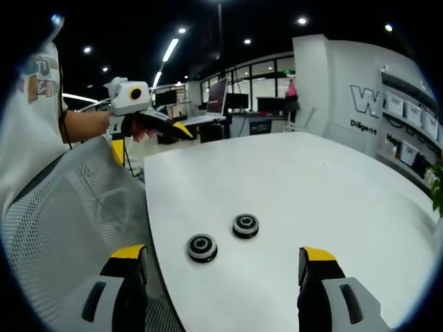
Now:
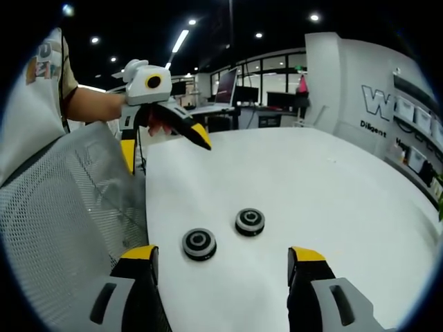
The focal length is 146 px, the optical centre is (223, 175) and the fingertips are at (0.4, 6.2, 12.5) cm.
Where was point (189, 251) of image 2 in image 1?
[193, 254]
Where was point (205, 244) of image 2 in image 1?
[207, 247]
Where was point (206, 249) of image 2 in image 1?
[208, 252]
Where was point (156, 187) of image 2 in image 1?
[155, 198]
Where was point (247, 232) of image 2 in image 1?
[243, 234]
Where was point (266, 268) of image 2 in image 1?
[263, 266]
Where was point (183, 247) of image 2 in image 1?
[188, 251]
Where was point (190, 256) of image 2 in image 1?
[194, 259]
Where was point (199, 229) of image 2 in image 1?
[201, 234]
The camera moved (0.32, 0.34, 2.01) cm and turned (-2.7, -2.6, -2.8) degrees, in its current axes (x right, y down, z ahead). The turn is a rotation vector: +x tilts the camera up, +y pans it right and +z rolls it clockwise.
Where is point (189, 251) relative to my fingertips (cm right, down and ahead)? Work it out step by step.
In image 1: (193, 254)
Lens distortion: too large to triangulate
Estimated depth ≈ 15.5 cm
Right of the camera ≈ -4.1 cm
Down from the camera ≈ 9.1 cm
Offset = (right, down, depth) - fingertips = (-4.1, 9.1, 15.5) - (0.4, 6.2, 12.5) = (-4.5, 2.9, 3.0) cm
If I closed now, would that point be between the fingertips? no
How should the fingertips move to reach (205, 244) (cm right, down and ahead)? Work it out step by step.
In image 1: (207, 247)
Lens distortion: small
With the camera's turn undone = (207, 247) rotated by (2.7, 2.6, 2.8) degrees = (211, 238)
Parallax in x = 211 - 205 = 6 px, too small to triangulate
Estimated depth ≈ 16.2 cm
Right of the camera ≈ -2.2 cm
Down from the camera ≈ 8.4 cm
Offset = (right, down, depth) - fingertips = (-2.2, 8.4, 16.2) - (0.4, 6.2, 12.5) = (-2.6, 2.2, 3.7) cm
If I closed now, would that point be between the fingertips? no
